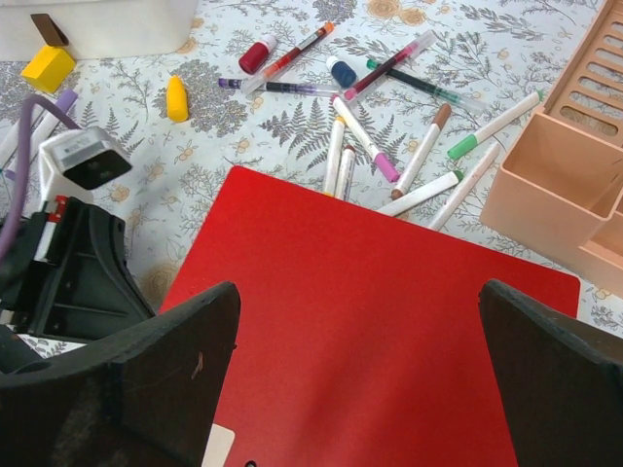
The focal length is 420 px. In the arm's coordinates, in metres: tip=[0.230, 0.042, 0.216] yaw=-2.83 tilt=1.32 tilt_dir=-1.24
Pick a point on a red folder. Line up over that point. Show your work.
Red folder: pixel (361, 388)
Going straight down, the gripper lands at: (380, 363)
Offset right in the picture: about -0.014 m
Offset up in the picture: about -0.017 m
Picture right, in the arm's axes = (cos(yaw), sin(yaw)) = (cos(-2.83), sin(-2.83)) = (-0.952, -0.307)
Picture up, in the arm's axes = (-sin(yaw), cos(yaw)) = (0.307, -0.952)
Move = offset right * picture right + offset up * picture up = -0.014 * (-0.952, -0.307) + (-0.017) * (0.307, -0.952) = (0.008, 0.020) m
Target = tip + move = (0.230, 0.042) + (0.008, 0.020) = (0.238, 0.062) m
Length of the move = sqrt(0.008^2 + 0.020^2) = 0.022 m
Lined up before moving (within 0.02 m)? 0.022 >= 0.02, so no
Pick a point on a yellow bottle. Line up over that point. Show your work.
Yellow bottle: pixel (177, 97)
Going straight down, the gripper lands at: (380, 363)
Offset right in the picture: about -0.216 m
Offset up in the picture: about 0.290 m
Picture right, in the arm's axes = (cos(yaw), sin(yaw)) = (cos(-2.83), sin(-2.83)) = (-0.952, -0.307)
Picture up, in the arm's axes = (-sin(yaw), cos(yaw)) = (0.307, -0.952)
Move = offset right * picture right + offset up * picture up = -0.216 * (-0.952, -0.307) + 0.290 * (0.307, -0.952) = (0.295, -0.210) m
Target = tip + move = (0.230, 0.042) + (0.295, -0.210) = (0.525, -0.168) m
Length of the move = sqrt(0.295^2 + (-0.210)^2) = 0.362 m
Lined up before moving (within 0.02 m)? 0.362 >= 0.02, so no
